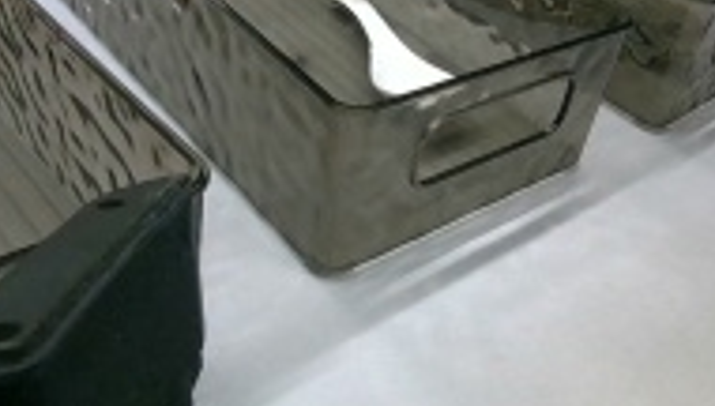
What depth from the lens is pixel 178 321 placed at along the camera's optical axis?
96 mm

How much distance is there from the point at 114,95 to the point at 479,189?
14.7 centimetres

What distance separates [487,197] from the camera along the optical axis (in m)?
0.340

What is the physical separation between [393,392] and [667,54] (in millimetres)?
221

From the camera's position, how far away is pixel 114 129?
0.261 m

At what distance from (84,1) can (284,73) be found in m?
0.177

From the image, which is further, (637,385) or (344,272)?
(344,272)

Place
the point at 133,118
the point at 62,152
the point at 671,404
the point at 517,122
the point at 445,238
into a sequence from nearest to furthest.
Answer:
the point at 133,118 → the point at 671,404 → the point at 62,152 → the point at 445,238 → the point at 517,122

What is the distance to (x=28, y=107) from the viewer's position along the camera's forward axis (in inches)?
12.50

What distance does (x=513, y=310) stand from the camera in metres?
0.302

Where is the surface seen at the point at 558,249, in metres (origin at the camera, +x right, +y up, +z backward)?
(0.083, -0.019, -0.330)

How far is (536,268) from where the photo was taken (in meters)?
0.319

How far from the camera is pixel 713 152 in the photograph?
39.9cm

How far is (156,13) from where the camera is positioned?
0.341m

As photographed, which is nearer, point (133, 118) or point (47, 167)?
point (133, 118)

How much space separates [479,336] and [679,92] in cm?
18.5

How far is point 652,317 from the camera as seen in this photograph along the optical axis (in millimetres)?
305

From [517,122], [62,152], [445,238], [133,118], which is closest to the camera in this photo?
[133,118]

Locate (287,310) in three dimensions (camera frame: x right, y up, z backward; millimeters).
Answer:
(-23, -37, -291)

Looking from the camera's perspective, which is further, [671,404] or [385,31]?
[385,31]

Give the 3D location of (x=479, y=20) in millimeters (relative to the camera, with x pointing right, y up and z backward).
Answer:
(62, 92, -402)

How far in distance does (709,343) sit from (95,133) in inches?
9.09

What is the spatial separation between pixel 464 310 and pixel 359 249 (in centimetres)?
4.4
